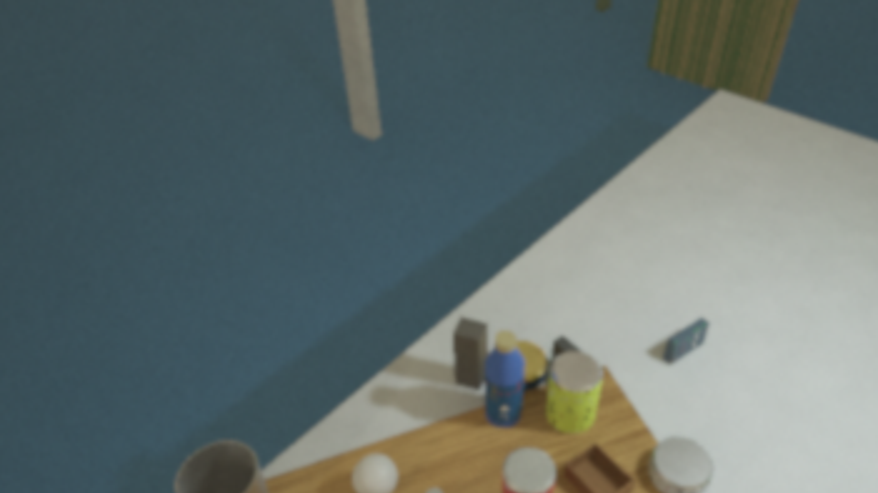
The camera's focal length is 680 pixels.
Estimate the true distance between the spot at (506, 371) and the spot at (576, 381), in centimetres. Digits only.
10.1
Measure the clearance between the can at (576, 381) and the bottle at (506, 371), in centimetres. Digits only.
3.8
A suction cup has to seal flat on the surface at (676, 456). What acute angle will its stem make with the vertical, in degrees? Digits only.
0
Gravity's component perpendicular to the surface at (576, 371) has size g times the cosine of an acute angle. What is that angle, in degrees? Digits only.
0
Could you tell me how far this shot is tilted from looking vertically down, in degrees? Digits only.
50
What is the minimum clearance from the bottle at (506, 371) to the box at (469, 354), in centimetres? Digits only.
2.8
